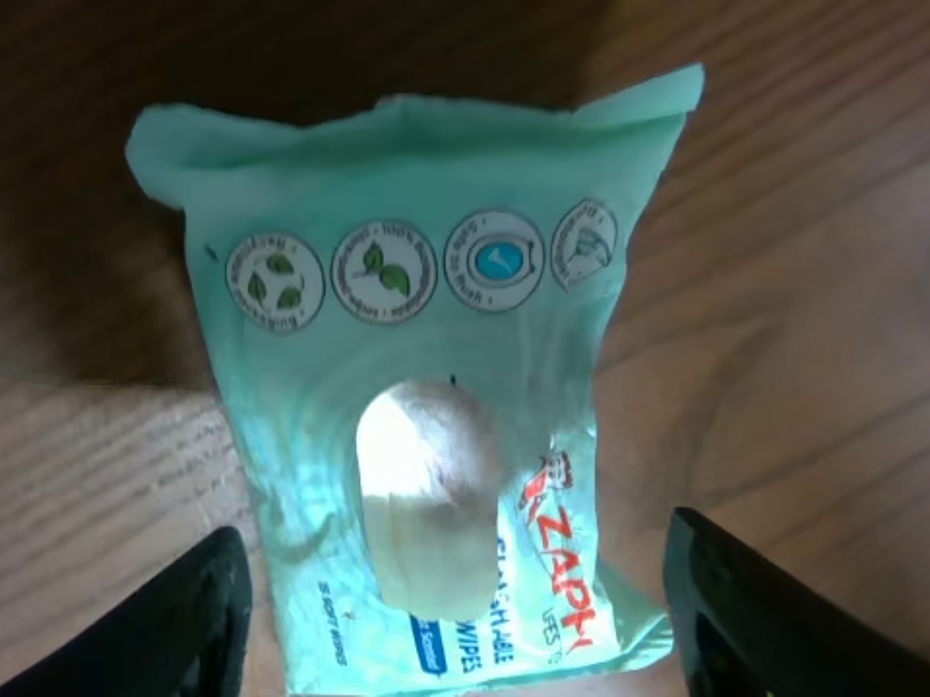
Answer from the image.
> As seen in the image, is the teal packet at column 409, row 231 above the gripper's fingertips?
Yes.
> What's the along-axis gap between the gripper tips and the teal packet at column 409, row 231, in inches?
0.5
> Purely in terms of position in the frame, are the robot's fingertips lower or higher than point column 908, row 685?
Higher.
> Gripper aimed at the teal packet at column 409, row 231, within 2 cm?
No.
